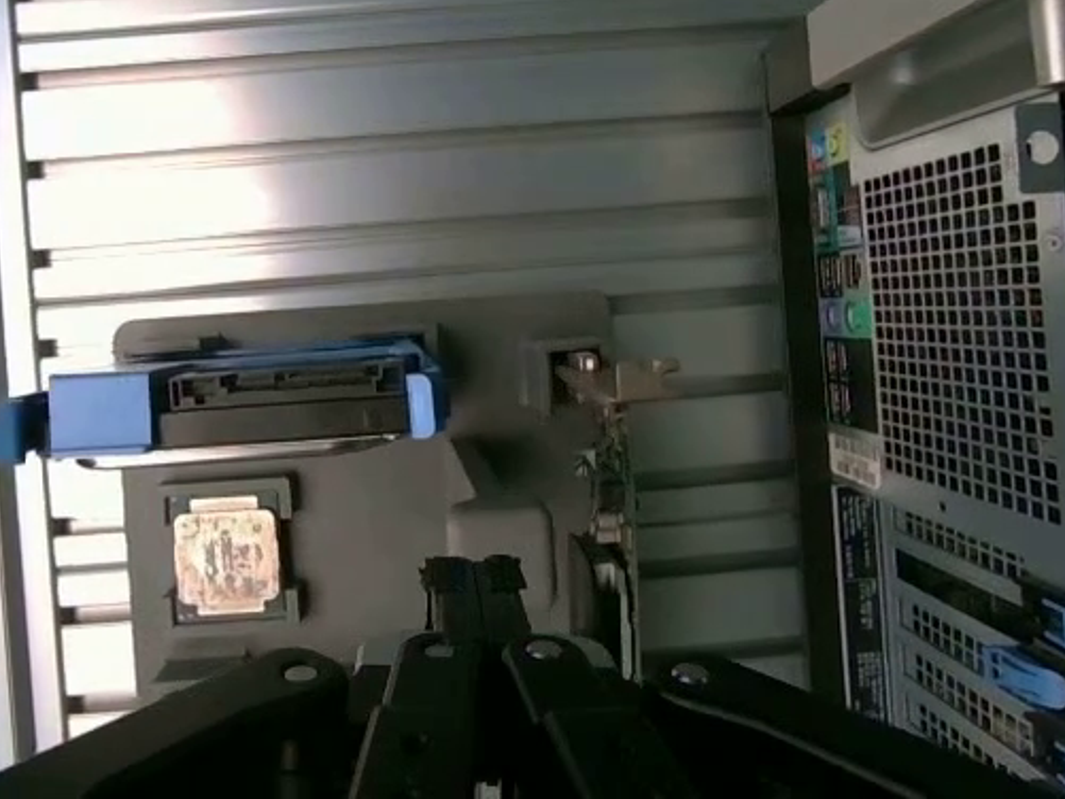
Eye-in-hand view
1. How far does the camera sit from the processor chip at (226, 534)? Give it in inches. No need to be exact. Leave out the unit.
14
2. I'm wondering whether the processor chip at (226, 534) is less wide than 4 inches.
Yes
